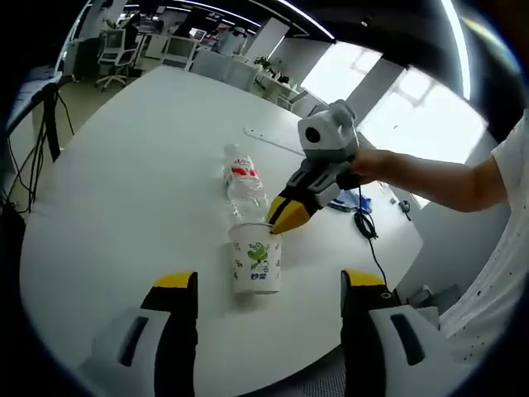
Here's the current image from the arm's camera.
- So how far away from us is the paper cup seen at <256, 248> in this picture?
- 7.5 in
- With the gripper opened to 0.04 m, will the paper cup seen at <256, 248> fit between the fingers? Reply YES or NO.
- NO
